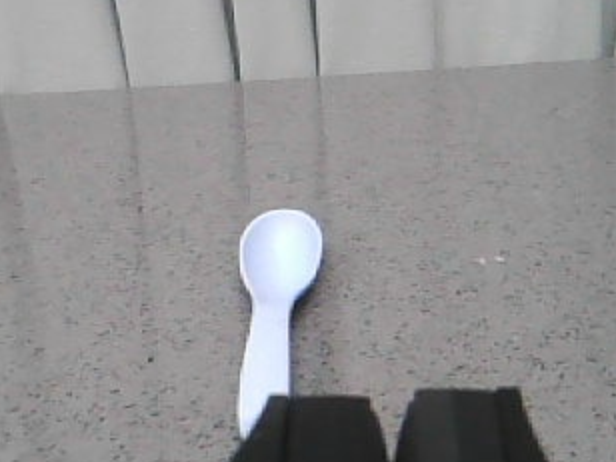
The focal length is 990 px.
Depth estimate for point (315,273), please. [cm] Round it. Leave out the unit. 42
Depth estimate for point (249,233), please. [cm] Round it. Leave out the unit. 45
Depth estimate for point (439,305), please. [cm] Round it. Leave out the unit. 41
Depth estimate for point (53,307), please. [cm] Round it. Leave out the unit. 43
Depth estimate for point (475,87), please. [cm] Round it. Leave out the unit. 71
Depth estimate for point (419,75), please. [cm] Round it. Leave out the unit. 74
